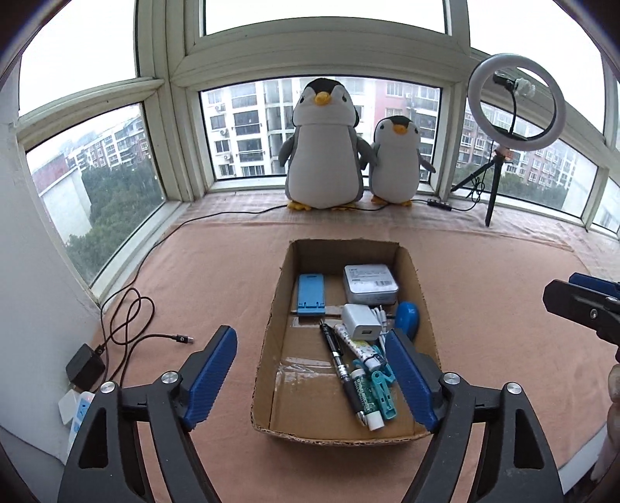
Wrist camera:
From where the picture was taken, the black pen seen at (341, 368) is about 24.7 cm away.
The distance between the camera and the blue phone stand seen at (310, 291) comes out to 34.3 cm.
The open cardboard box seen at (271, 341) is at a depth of 24.7 cm.
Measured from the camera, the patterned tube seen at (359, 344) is 25.7 cm away.
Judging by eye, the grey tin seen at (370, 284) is 31.1 cm from the camera.
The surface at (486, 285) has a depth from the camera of 34.5 cm.
